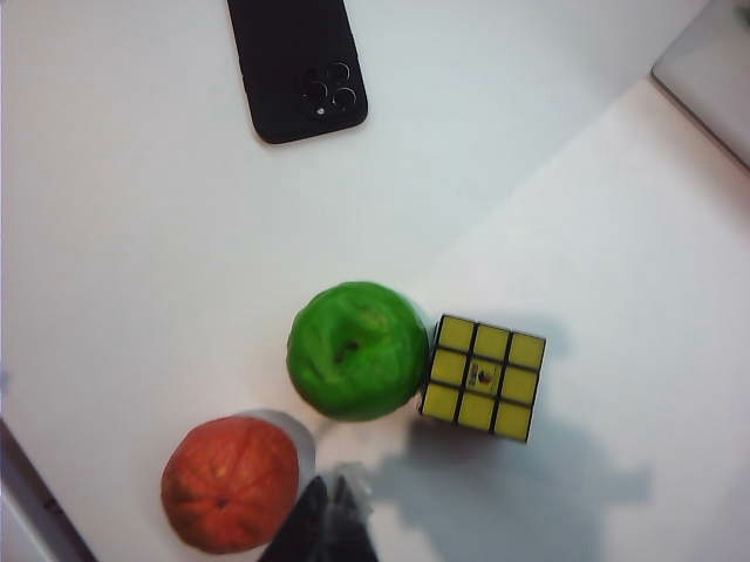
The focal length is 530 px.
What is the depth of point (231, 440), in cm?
27.4
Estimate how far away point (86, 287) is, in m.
0.357
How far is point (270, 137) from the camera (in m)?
0.365
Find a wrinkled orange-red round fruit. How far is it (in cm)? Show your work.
Position in the image: (230, 479)
Opposite edges: (162, 484), (298, 484)
Span in pixels = 298 - 162 = 136 px
Real span ~ 6.9 cm
Distance from the camera = focal length * real span / span in pixels = 530 * 6.9 / 136 = 26.9 cm
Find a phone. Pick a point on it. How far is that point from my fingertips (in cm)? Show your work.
Where the fingertips would meet: at (331, 486), depth ~ 9.6 cm
Phone: at (295, 43), depth ~ 37.3 cm
Ahead = object depth - fingertip depth = 37.3 - 9.6 = 27.7 cm
Right of the fingertips ~ -5.1 cm
Down from the fingertips ~ -20.1 cm
Total distance = sqrt(ahead**2 + right**2 + down**2) = sqrt(27.7**2 + (-5.1)**2 + (-20.1)**2) = 34.6 cm
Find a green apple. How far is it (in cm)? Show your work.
Position in the image: (358, 340)
Opposite edges: (287, 351), (427, 351)
Span in pixels = 427 - 287 = 140 px
Real span ~ 7.3 cm
Distance from the camera = focal length * real span / span in pixels = 530 * 7.3 / 140 = 27.6 cm
